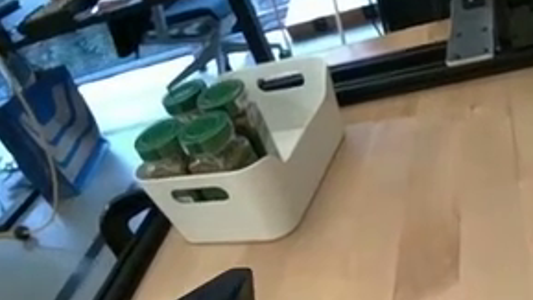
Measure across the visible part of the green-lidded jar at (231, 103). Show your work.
True size ≈ 6.7 cm
Edge pixels: (209, 86), (269, 133)
Size in the image = sqrt((269 - 209)^2 + (133 - 86)^2) = 76 px
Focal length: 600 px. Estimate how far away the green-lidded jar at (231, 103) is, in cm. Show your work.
Depth = focal length * true size / size in the image = 600 * 6.7 / 76 = 52.9 cm
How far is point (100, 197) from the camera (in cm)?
271.4
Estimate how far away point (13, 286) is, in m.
2.33
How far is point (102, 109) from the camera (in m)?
3.48
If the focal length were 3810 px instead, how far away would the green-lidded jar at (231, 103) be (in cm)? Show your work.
Depth = focal length * true size / size in the image = 3810 * 6.7 / 76 = 335.9 cm
